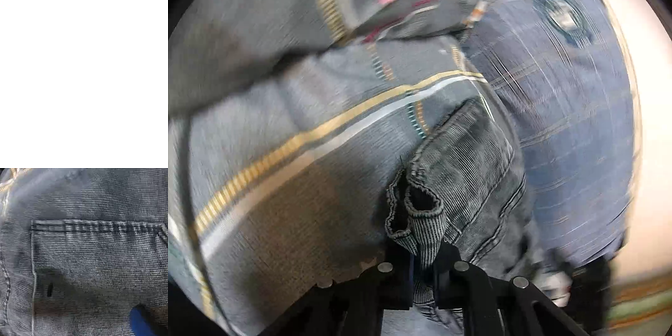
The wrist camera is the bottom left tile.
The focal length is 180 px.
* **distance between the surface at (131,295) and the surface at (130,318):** 0.6 inches
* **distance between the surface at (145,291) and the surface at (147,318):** 0.7 inches
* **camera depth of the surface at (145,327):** 3.5 inches
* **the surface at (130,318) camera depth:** 4.2 inches
